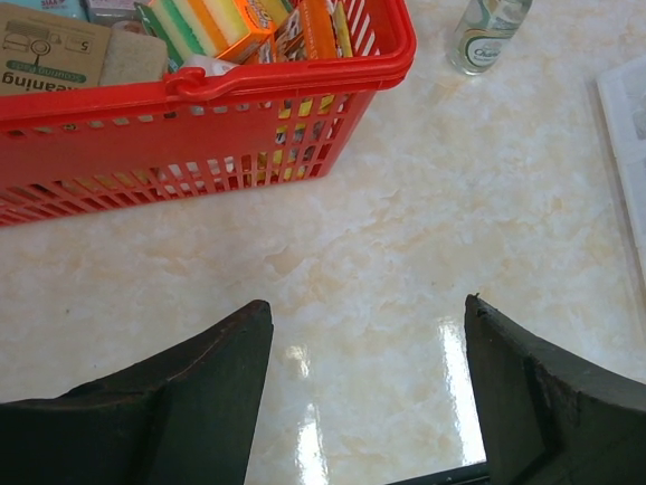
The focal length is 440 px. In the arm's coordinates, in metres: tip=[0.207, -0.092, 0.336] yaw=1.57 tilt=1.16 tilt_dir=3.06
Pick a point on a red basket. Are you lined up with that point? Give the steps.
Red basket: at (87, 151)
Where the gripper would land, going straight down: (313, 357)
Offset right in the picture ≈ -0.177 m
Offset up in the picture ≈ 0.136 m
Picture right, in the arm's axes = (cos(yaw), sin(yaw)) = (cos(1.57), sin(1.57)) = (0.001, 1.000)
Picture up, in the arm's axes = (-sin(yaw), cos(yaw)) = (-1.000, 0.001)
Move = offset right · picture right + offset up · picture up = -0.177 · (0.001, 1.000) + 0.136 · (-1.000, 0.001) = (-0.136, -0.177) m
Target = tip + move = (0.207, -0.092) + (-0.136, -0.177) = (0.071, -0.269) m
Distance to move = √((-0.136)² + (-0.177)²) = 0.223 m
Lined up (within 0.02 m)? 0.223 ≥ 0.02, so no
